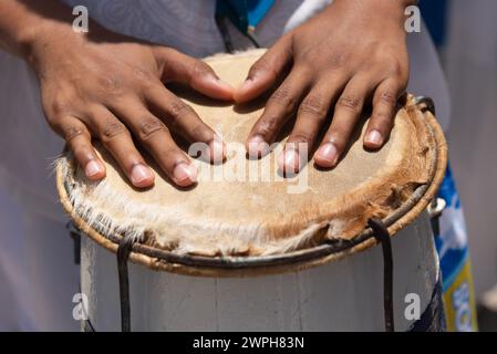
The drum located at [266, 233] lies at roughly 90 centimetres from the camera.
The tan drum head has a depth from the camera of 93 centimetres.
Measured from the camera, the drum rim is 89 centimetres away.
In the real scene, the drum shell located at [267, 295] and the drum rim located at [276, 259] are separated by 4 centimetres, point to point.
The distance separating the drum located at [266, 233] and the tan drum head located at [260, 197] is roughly 4 centimetres.
